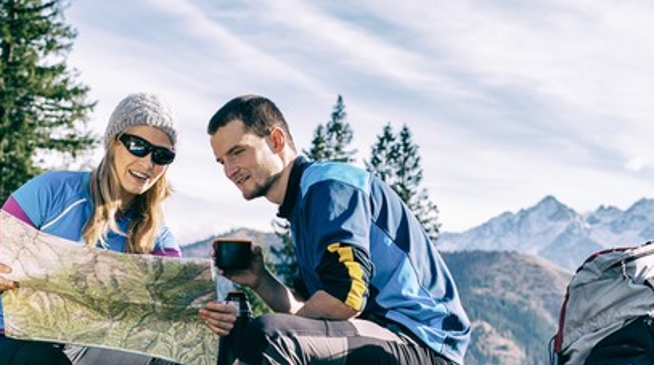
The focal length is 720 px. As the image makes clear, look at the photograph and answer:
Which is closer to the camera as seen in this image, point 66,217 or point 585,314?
point 585,314

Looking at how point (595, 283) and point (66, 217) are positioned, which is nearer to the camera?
point (595, 283)

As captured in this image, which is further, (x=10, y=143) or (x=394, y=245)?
(x=10, y=143)

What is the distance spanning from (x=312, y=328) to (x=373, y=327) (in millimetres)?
378

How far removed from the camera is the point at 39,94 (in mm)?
25013

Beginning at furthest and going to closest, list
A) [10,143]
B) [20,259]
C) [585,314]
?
[10,143] → [20,259] → [585,314]

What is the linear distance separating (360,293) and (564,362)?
1.14 metres

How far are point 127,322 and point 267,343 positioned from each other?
112cm

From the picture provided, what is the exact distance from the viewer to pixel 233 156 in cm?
436

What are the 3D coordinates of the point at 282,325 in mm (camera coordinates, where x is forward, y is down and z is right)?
(3483, 695, -215)

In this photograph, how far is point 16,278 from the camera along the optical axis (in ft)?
13.6

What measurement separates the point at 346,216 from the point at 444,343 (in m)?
0.95

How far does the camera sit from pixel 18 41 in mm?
25428

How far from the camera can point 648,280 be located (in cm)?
348

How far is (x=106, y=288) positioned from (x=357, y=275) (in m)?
1.51

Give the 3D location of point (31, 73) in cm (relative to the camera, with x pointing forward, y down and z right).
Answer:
(2522, -357, -974)

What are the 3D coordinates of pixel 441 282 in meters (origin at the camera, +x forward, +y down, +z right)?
(4.14, 0.58, 0.67)

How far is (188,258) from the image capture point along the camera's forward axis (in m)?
4.05

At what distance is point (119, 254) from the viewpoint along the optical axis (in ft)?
13.7

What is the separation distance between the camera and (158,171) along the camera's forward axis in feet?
15.8

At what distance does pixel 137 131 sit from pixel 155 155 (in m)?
0.18

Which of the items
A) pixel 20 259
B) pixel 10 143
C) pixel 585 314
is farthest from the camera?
pixel 10 143

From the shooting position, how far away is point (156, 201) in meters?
4.94
